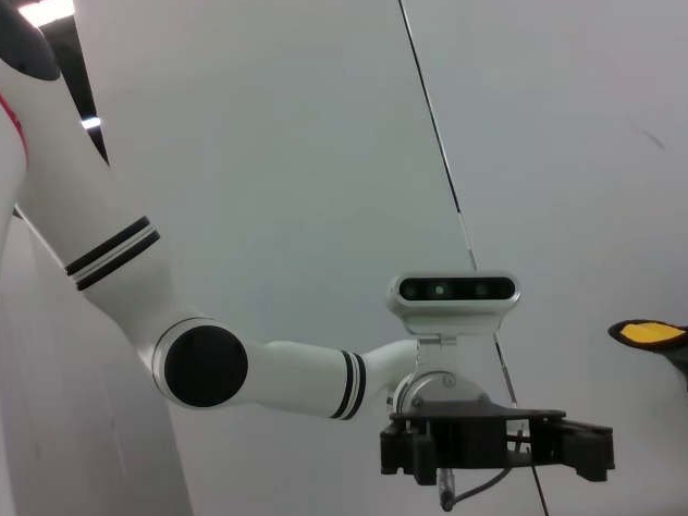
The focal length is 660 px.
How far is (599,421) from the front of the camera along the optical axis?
0.730m

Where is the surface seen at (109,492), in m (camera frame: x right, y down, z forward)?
(-0.390, 0.390, 1.109)

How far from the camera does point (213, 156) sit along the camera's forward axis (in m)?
0.767

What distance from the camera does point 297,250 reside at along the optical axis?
75.5cm

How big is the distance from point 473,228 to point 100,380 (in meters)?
0.720

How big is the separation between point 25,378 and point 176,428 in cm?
51.1

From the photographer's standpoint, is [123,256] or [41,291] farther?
[41,291]

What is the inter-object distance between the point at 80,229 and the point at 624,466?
609 millimetres

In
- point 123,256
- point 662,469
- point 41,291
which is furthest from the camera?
point 41,291

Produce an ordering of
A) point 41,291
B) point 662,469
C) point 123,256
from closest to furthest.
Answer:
point 123,256 < point 662,469 < point 41,291

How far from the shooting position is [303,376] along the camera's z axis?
1.761ft

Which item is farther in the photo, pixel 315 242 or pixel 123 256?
pixel 315 242

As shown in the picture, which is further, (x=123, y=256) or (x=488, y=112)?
(x=488, y=112)

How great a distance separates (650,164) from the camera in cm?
72.6

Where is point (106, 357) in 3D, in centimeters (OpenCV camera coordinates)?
(-40.5, 17.0, 113.5)

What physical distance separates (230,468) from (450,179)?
1.356ft

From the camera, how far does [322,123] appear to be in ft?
2.482

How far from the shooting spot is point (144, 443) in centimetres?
110.5

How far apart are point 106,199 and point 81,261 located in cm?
4.8

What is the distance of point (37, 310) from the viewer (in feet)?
3.771

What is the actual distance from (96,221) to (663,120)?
0.595 metres

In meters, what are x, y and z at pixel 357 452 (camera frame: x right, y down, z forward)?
(0.015, 0.220, 0.746)

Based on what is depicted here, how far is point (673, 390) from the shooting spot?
0.723 meters
